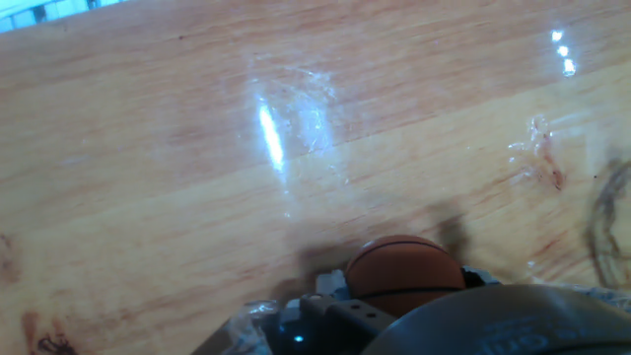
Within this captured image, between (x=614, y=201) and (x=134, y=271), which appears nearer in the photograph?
(x=134, y=271)

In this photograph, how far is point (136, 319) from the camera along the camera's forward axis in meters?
0.372

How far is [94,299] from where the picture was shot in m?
0.371

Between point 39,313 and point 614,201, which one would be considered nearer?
point 39,313

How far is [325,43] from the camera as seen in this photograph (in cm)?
38.5

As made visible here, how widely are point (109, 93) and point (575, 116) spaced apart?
0.401m

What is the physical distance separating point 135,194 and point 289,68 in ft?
0.549

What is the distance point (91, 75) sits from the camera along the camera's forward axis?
14.69 inches

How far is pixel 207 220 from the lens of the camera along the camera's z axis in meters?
0.377

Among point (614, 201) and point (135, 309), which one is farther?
point (614, 201)

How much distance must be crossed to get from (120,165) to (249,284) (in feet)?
0.482

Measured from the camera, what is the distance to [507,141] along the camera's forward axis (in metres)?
0.392

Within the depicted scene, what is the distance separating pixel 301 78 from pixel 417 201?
0.480 ft

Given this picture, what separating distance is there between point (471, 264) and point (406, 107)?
0.484 ft

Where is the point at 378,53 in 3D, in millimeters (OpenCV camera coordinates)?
(49, -110, 387)

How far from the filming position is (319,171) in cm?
38.3

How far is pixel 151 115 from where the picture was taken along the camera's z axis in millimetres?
375

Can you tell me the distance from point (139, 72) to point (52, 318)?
21.5 cm

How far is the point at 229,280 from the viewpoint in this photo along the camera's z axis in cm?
37.7

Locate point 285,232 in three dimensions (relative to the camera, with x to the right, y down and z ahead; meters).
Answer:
(-0.031, 0.044, 0.380)

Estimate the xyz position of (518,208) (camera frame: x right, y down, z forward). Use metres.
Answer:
(0.172, 0.025, 0.392)
